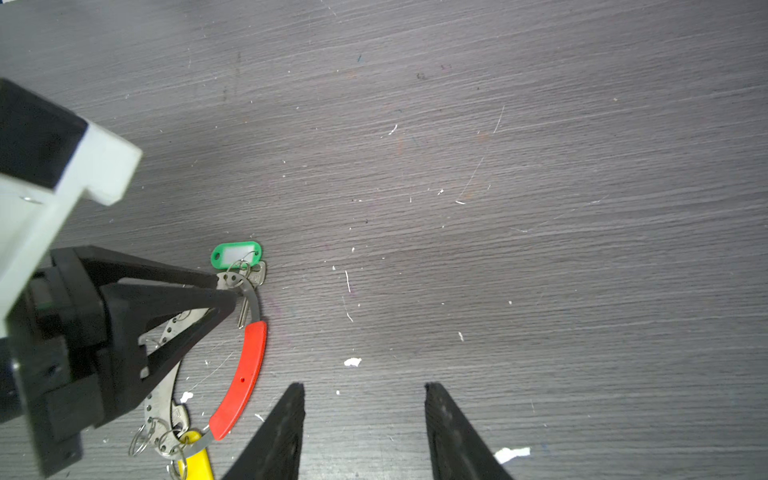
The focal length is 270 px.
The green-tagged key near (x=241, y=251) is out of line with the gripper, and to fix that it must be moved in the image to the right.
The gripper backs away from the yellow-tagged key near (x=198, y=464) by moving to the right.
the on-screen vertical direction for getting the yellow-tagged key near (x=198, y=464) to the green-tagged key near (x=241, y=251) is up
